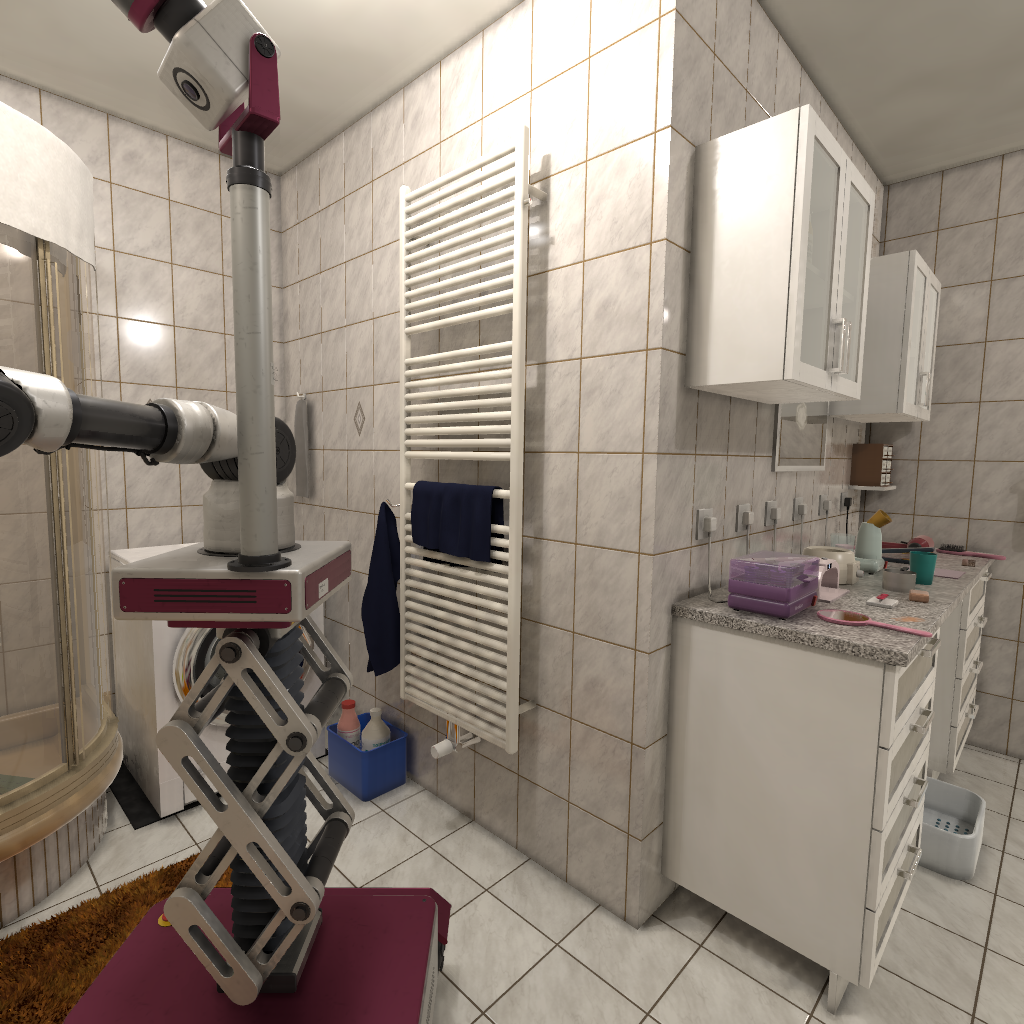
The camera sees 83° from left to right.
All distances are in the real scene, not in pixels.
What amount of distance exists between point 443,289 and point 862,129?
5.856ft

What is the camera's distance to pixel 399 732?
2.206 meters

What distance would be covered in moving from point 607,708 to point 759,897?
1.817ft

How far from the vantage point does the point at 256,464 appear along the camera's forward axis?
840 millimetres

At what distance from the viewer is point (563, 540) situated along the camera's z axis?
1624mm

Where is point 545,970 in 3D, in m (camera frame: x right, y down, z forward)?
(0.081, 1.109, 1.401)

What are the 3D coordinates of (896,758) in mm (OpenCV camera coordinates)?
(864, 554, 1301)

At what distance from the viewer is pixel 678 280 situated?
55.58 inches

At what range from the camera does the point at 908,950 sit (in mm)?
1477

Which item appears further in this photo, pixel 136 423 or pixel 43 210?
pixel 43 210

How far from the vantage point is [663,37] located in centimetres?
133.2

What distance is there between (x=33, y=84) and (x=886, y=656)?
10.282 ft

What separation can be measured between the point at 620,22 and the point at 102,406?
1.471 m

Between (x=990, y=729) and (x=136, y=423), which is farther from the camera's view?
(x=990, y=729)

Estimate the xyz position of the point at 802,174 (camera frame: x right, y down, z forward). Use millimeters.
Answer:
(630, -732, 1257)

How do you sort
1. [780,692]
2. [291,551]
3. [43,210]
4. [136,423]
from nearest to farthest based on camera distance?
[136,423] < [291,551] < [780,692] < [43,210]

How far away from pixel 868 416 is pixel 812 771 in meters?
1.602

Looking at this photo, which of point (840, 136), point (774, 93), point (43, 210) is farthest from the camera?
point (840, 136)

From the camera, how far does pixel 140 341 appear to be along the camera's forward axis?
91.42 inches

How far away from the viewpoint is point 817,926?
1314 mm

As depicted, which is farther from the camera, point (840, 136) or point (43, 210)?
point (840, 136)

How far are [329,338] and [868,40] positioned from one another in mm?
2087

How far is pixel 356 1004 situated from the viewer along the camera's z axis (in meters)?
1.015
